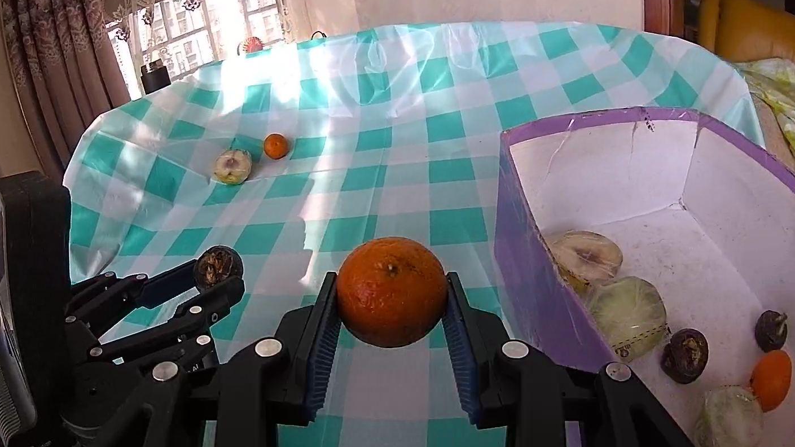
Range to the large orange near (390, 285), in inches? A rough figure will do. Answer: 4 in
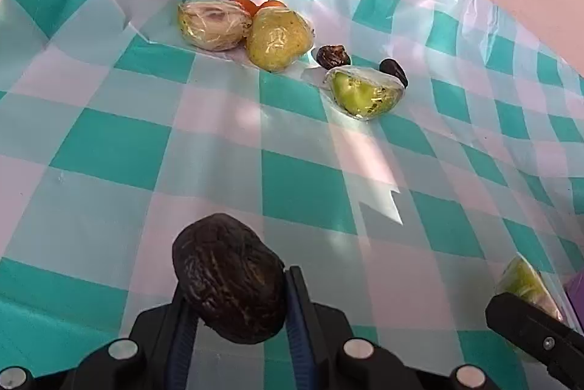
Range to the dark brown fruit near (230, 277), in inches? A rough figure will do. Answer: 4 in
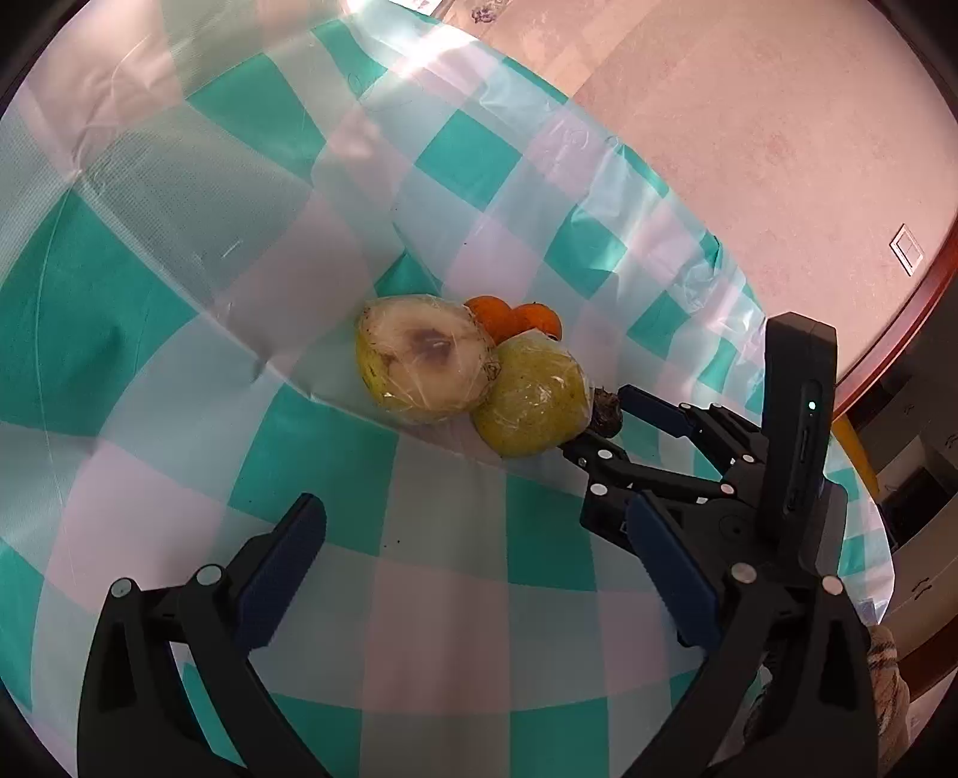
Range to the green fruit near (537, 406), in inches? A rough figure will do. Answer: 7 in
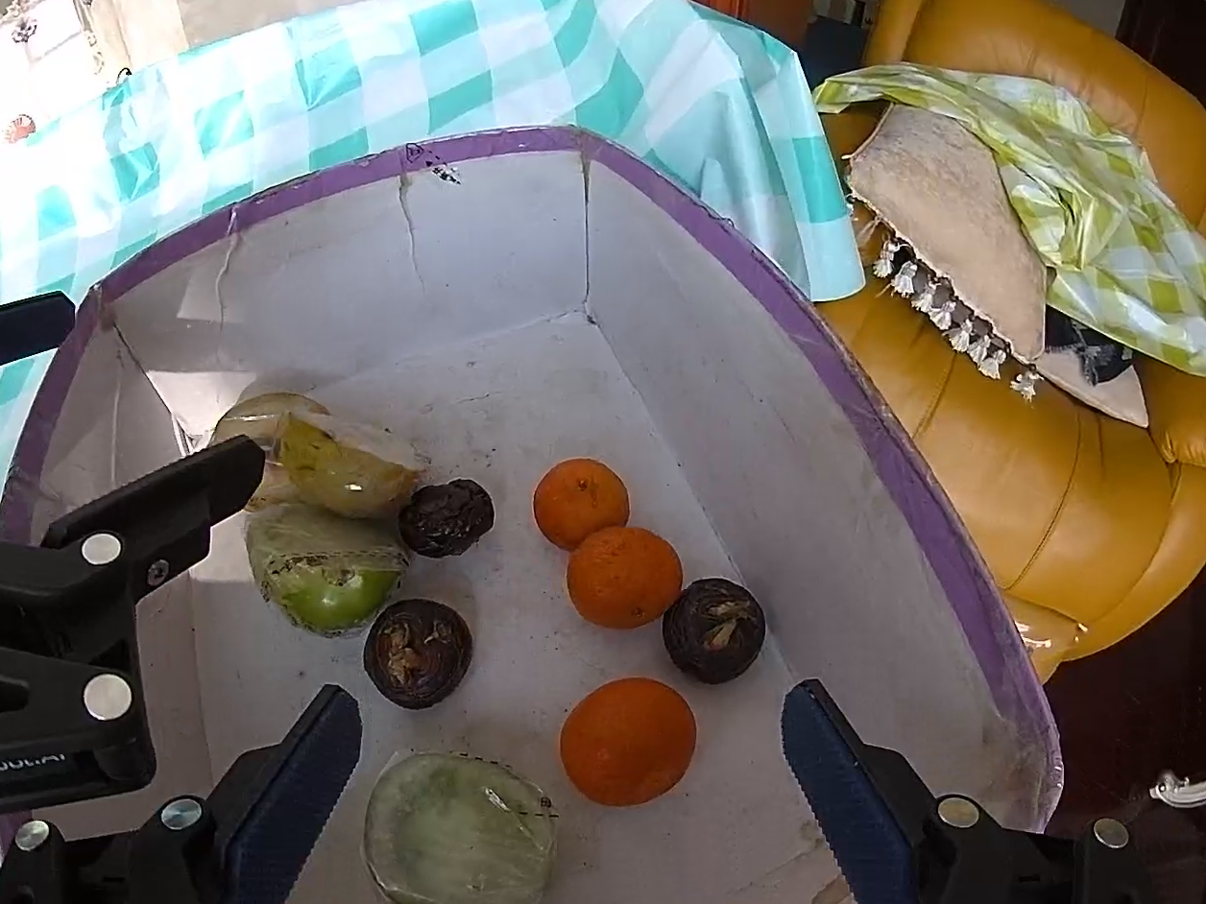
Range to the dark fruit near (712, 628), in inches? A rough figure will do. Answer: 8 in
